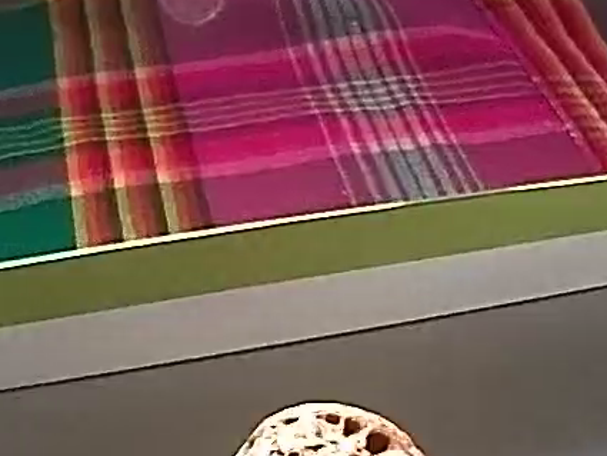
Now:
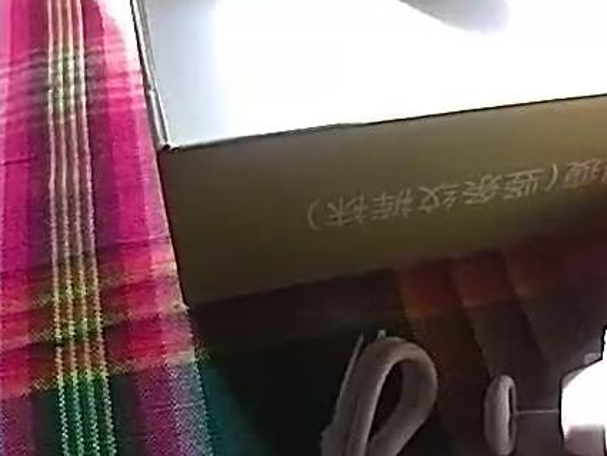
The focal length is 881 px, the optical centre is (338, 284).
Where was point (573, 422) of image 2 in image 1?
out of view
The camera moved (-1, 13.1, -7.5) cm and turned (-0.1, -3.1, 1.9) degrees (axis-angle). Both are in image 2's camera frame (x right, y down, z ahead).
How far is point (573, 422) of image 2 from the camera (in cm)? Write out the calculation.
Match in image 1: out of view, so can't triangulate
Depth ≈ 12.3 cm
